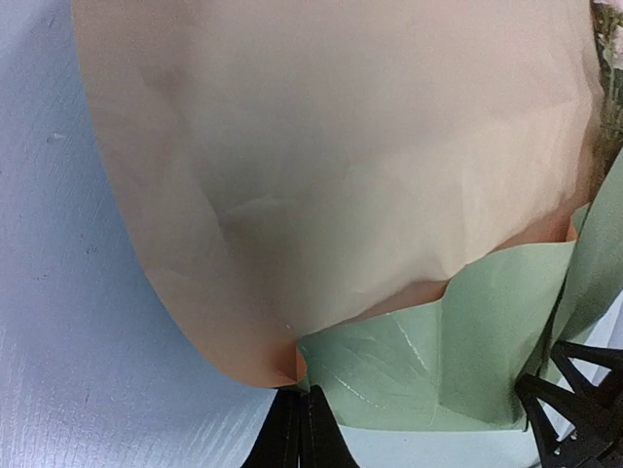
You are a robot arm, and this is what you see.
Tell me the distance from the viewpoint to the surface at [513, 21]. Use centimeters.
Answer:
about 13.1 cm
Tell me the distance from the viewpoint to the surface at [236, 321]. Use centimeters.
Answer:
about 9.0 cm
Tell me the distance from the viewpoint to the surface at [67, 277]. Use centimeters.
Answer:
about 7.0 cm
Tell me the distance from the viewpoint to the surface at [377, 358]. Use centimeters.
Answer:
about 11.4 cm
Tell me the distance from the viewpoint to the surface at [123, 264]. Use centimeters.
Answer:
about 7.6 cm
